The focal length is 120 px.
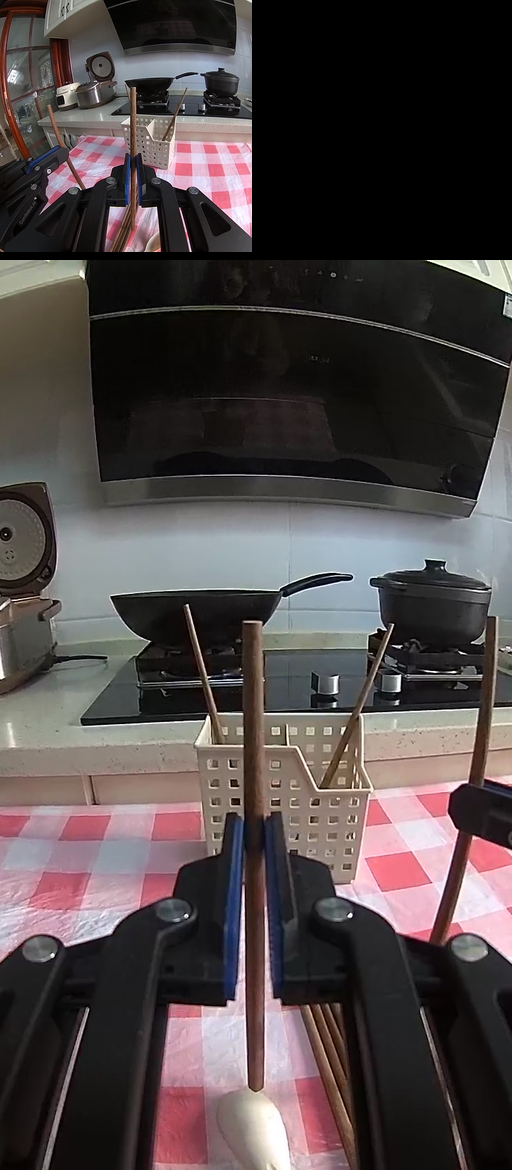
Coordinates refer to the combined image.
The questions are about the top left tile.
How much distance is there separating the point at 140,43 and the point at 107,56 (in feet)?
0.976

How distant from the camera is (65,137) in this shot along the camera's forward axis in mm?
790

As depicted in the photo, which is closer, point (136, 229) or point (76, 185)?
point (136, 229)

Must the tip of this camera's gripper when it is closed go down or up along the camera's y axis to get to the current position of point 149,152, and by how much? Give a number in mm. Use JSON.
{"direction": "down", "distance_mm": 42}

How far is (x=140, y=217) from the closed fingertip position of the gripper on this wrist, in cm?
19.2

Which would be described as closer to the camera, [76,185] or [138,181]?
[138,181]

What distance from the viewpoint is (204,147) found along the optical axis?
0.391 m

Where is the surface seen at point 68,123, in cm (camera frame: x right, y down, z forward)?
(-35.1, -1.6, 67.8)

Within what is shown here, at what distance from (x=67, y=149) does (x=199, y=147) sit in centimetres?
45.1

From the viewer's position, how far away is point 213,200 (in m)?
0.195

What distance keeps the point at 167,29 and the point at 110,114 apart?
70.1cm

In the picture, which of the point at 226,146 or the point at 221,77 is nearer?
the point at 226,146

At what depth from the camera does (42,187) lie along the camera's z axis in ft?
0.237

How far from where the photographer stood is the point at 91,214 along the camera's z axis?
49 mm

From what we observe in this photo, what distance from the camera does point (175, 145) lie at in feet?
1.469

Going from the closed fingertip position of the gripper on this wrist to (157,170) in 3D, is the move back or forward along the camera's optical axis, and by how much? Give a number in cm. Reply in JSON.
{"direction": "forward", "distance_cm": 21.9}

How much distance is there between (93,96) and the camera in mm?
808

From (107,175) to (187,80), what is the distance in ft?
2.986

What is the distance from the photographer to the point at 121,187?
0.247 feet

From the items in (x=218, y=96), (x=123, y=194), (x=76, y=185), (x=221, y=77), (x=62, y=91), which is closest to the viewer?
(x=123, y=194)

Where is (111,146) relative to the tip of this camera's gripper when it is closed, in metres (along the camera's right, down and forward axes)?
(-0.074, 0.051, 0.394)

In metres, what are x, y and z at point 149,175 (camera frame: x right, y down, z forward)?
(0.019, 0.040, 0.090)

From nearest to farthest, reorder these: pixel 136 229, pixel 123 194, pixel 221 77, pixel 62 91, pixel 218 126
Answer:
pixel 123 194
pixel 136 229
pixel 218 126
pixel 221 77
pixel 62 91

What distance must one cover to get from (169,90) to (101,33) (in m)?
0.869

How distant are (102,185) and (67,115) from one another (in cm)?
85.5

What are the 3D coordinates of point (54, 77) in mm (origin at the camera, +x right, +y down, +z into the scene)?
(-849, -573, 1138)

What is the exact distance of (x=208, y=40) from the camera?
52.6 cm
